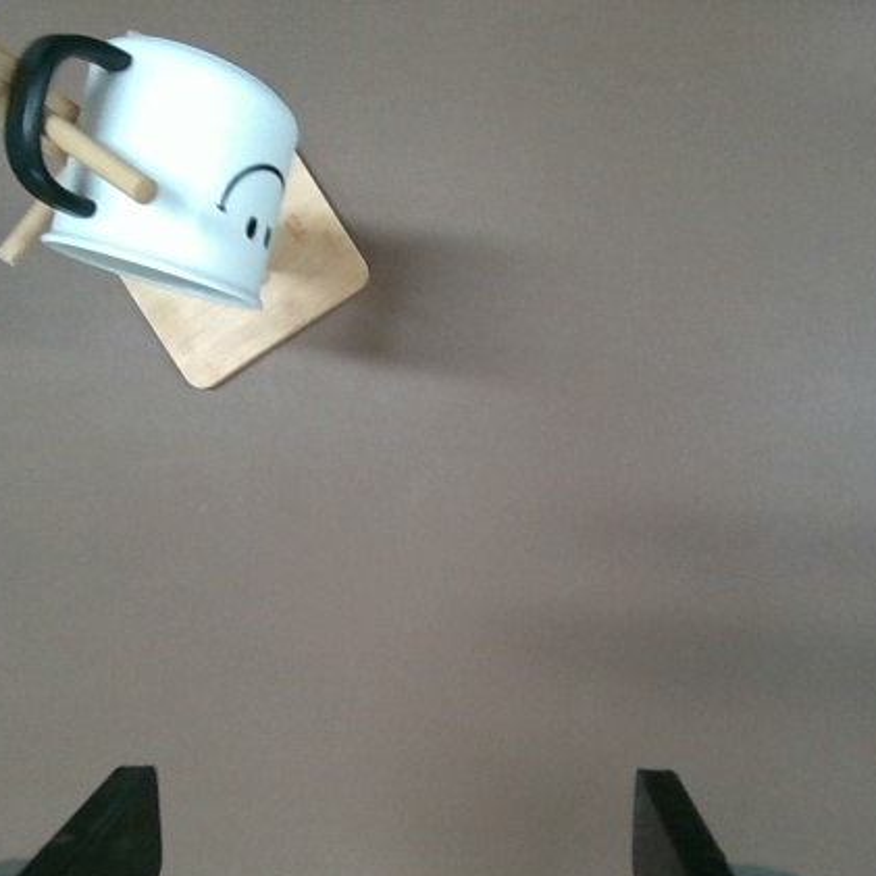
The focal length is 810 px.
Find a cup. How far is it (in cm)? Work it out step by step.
Position in the image: (175, 109)
Edge pixels: (7, 127), (283, 191)
Span in the image = √((283 - 7)² + (191 - 127)²) = 283 px
Physical span ≈ 10.5 cm
Depth = focal length × physical span / span in the image = 810 × 10.5 / 283 = 30.1 cm
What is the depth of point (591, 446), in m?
0.609
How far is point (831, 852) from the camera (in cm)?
63.5
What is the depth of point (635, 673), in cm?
62.6
